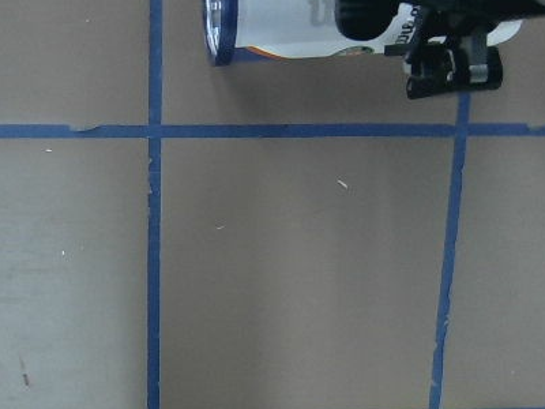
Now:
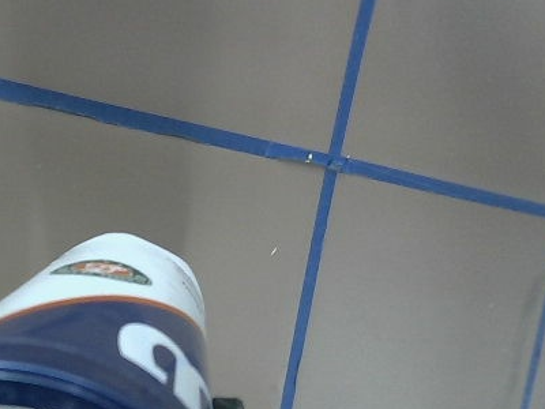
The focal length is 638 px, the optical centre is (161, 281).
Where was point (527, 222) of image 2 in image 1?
out of view
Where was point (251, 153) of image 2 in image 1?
out of view
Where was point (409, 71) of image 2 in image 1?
out of view
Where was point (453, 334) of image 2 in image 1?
out of view
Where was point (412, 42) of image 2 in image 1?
out of view
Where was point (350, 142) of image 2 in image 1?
out of view
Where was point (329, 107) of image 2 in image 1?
out of view
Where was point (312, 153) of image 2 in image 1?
out of view
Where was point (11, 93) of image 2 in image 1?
out of view
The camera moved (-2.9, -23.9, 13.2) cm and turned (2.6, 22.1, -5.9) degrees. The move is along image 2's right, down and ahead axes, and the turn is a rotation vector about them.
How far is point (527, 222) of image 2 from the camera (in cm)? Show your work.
Same point in image 1: out of view, so can't triangulate
Depth ≈ 48.6 cm
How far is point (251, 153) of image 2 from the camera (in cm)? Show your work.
Same point in image 1: out of view, so can't triangulate
Depth ≈ 37.1 cm
